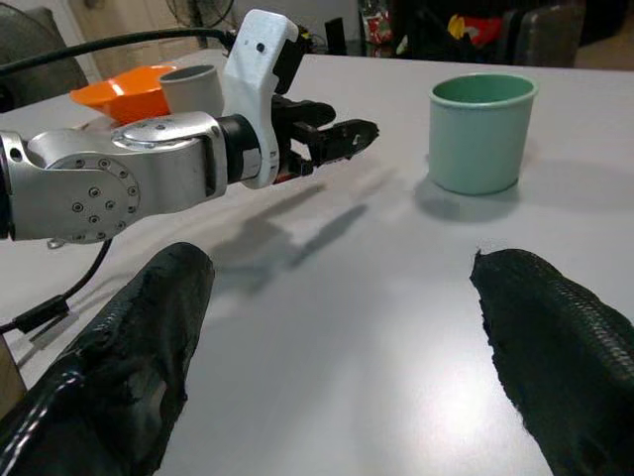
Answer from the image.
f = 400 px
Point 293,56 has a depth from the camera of 25.4 centimetres.
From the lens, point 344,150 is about 32.8 centimetres away.
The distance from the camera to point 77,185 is 20.9 centimetres.
